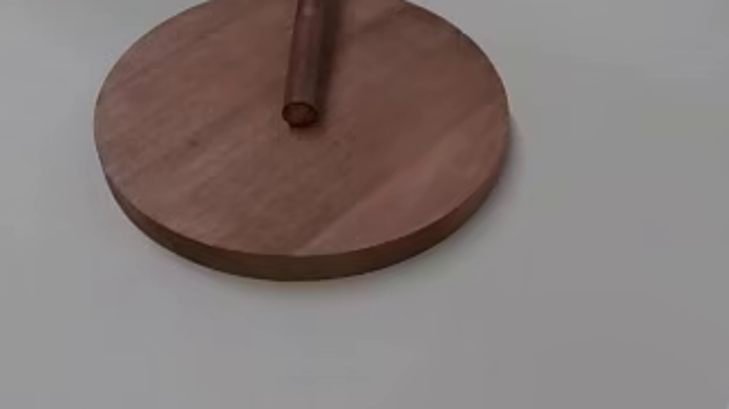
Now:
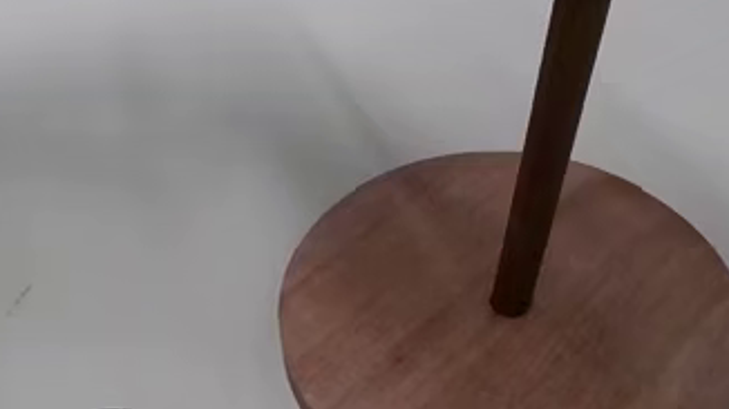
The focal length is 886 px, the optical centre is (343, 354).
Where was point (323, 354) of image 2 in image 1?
[128, 138]
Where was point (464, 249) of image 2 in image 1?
[268, 59]
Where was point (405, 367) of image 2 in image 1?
[198, 150]
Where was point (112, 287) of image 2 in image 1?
out of view
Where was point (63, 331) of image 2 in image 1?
out of view
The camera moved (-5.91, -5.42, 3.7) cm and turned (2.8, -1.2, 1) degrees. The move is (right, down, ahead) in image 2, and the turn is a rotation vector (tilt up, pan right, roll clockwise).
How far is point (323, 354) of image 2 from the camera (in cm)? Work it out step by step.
In image 1: (128, 138)
Lens distortion: small
Corrected for the turn = (128, 138) rotated by (-2.8, 1.2, -1) degrees = (146, 188)
Disparity in x = 146 − 323 = -177 px
Pixels from centre = 146 − 343 = -197 px
Depth = (focal length × move right − pixels from centre × move ahead) ÷ disparity = (886 × (-5.91) − (-197) × 3.7) ÷ (-177) = (-5236.26 − (-728.9)) ÷ (-177) = -4507.36 ÷ (-177) = 25.5 cm
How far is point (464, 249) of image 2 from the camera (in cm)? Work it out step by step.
In image 1: (268, 59)
Lens distortion: small
Corrected for the turn = (268, 59) rotated by (-2.8, 1.2, -1) degrees = (283, 108)
Disparity in x = 283 − 464 = -181 px
Pixels from centre = 283 − 343 = -60 px
Depth = (focal length × move right − pixels from centre × move ahead) ÷ disparity = (886 × (-5.91) − (-60) × 3.7) ÷ (-181) = (-5236.26 − (-222)) ÷ (-181) = -5014.26 ÷ (-181) = 27.7 cm
